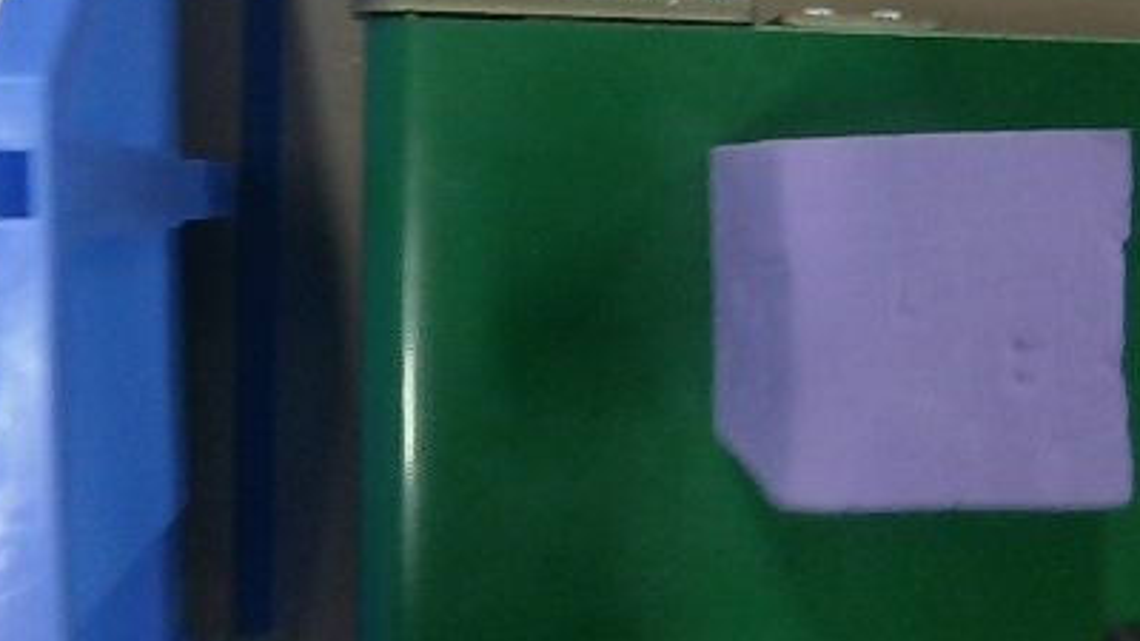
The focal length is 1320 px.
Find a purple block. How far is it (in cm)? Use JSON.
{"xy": [924, 320], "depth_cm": 22.7}
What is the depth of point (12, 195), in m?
0.192
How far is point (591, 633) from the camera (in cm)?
26.5
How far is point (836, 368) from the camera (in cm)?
22.6
